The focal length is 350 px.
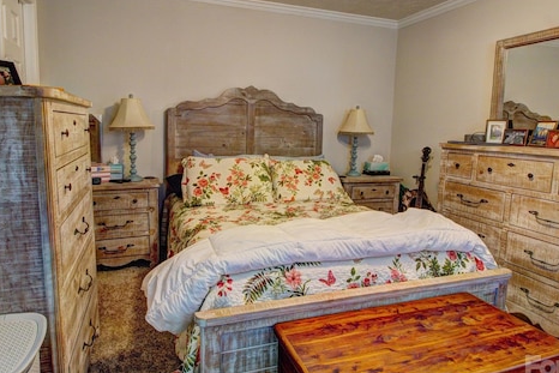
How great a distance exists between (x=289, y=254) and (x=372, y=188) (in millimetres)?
2362

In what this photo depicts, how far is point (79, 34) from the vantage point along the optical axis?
2911mm

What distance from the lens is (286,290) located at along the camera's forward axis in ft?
5.03

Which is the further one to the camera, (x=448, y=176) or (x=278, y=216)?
(x=448, y=176)

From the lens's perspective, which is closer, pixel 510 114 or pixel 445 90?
pixel 510 114

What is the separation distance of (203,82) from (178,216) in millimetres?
1470

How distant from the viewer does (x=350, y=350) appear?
4.26 ft

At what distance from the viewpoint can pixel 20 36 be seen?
2.35 metres

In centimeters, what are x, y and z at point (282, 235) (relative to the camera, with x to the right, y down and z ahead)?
(1, 22, 161)

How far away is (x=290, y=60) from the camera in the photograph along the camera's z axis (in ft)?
11.9

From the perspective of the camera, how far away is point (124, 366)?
1836 mm

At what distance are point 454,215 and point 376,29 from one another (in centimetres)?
226

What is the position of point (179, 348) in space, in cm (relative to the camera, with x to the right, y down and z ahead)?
(-46, 73, 163)

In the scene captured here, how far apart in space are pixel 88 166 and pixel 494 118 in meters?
3.03

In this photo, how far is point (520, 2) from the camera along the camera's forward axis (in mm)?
2722

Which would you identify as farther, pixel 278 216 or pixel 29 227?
pixel 278 216

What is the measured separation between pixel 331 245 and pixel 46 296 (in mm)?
1107

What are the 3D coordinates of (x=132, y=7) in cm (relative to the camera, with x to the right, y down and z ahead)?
(-131, -159, 302)

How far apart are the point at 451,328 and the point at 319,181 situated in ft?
5.83

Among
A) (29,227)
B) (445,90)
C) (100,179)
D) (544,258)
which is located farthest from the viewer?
(445,90)

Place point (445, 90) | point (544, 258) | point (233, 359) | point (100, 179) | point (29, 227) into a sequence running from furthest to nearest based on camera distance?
1. point (445, 90)
2. point (100, 179)
3. point (544, 258)
4. point (233, 359)
5. point (29, 227)

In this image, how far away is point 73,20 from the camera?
9.42 feet

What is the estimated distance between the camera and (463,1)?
3.16 m
